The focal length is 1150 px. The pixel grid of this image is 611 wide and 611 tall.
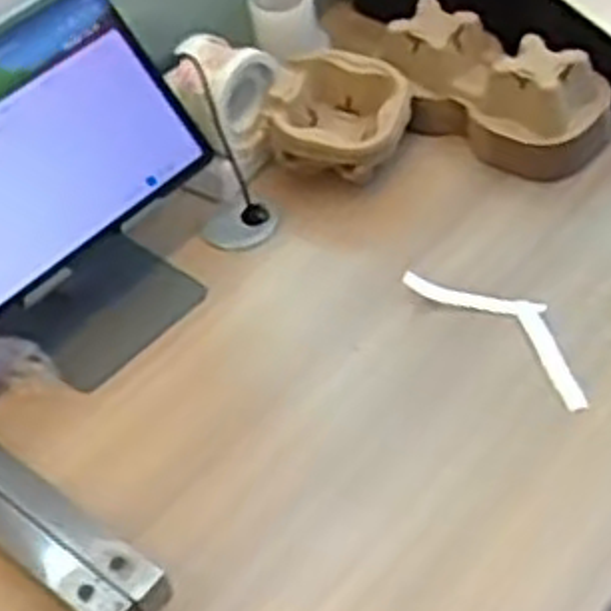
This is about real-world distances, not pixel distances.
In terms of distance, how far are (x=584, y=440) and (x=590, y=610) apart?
0.420 ft

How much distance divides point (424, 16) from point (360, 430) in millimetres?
394

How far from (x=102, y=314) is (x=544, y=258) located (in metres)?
0.351

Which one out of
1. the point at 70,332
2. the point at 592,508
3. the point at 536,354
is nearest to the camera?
the point at 592,508

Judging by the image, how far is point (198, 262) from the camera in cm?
94.7

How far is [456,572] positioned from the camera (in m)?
0.743

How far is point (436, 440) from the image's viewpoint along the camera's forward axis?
80.7 cm

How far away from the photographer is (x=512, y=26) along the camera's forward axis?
106.8 cm

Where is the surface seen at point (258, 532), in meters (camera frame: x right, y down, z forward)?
(-0.031, 0.152, 0.774)

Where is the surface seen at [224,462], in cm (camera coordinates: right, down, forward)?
(-5.6, 11.0, 81.0)

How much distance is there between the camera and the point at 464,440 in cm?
80.4

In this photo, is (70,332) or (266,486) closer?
(266,486)

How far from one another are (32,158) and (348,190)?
0.258 meters

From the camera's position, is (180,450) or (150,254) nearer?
(180,450)

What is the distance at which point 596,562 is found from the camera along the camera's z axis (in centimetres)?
73.4

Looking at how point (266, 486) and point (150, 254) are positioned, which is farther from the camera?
point (150, 254)

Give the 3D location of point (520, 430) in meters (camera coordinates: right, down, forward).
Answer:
(0.152, 0.089, 0.803)

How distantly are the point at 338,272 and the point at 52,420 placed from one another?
243 mm

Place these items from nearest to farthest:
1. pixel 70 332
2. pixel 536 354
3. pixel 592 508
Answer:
pixel 592 508 → pixel 536 354 → pixel 70 332

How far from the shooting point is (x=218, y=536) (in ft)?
2.533

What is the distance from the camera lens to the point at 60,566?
0.743 meters

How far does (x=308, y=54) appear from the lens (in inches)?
38.60

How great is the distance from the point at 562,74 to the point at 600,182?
93 millimetres
